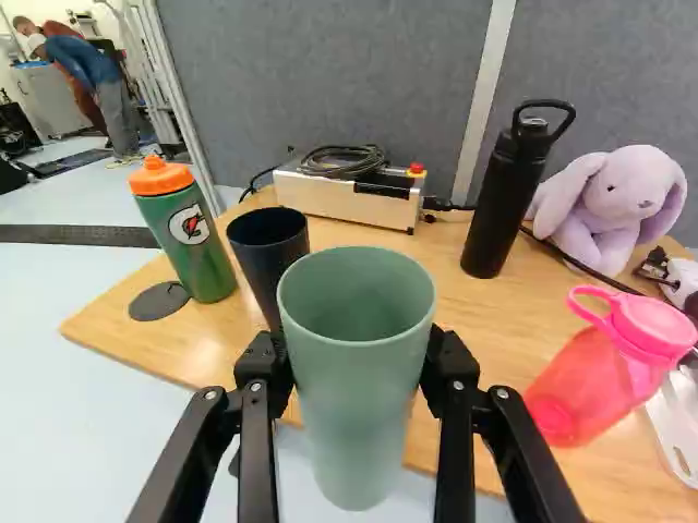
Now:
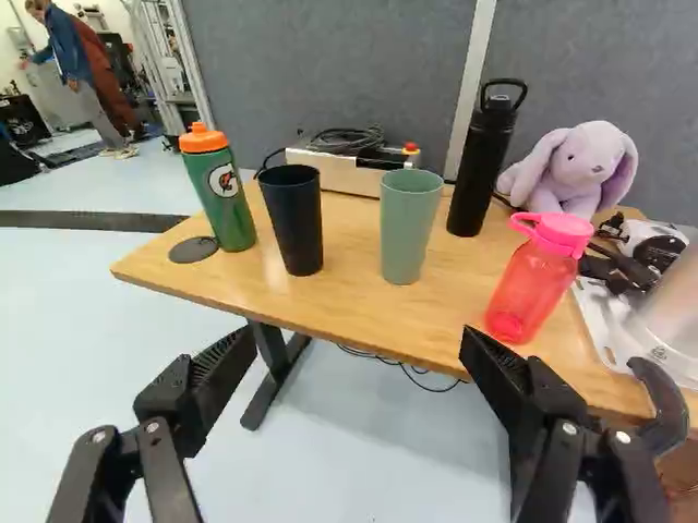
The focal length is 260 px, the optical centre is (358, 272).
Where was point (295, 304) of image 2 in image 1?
hidden
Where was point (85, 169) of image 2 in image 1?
[75, 179]
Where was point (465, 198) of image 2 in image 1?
[485, 237]
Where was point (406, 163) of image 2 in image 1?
[412, 190]
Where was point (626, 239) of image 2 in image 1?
[675, 284]
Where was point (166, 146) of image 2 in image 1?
[158, 154]
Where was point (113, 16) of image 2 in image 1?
[105, 23]
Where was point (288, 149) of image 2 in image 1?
[276, 171]
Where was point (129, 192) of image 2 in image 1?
[119, 203]
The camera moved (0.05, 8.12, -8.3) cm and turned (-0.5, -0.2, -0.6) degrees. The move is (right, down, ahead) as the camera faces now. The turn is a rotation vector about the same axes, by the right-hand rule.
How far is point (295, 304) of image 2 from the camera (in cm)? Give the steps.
Same point in image 1: hidden, so can't triangulate
Estimated depth: about 39.2 cm
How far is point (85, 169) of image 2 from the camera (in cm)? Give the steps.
Same point in image 1: (75, 179)
Lens distortion: too large to triangulate
Estimated depth: about 274.1 cm
